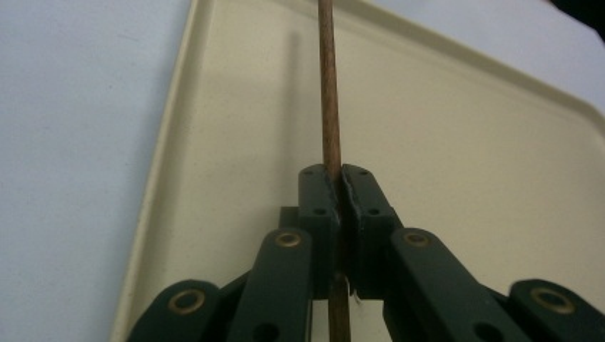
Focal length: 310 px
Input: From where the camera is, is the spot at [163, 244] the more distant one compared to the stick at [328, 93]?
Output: No.
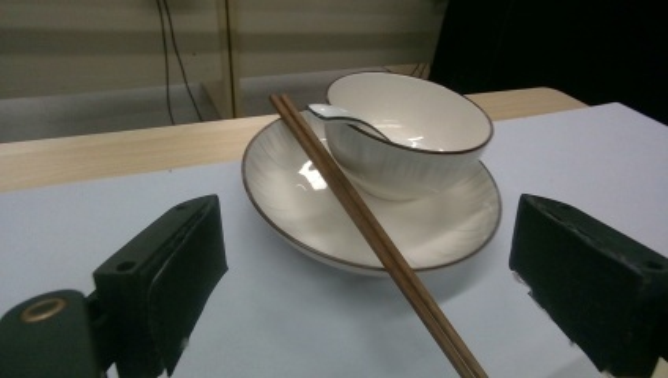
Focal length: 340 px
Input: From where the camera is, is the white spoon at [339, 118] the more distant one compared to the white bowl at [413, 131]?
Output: No.
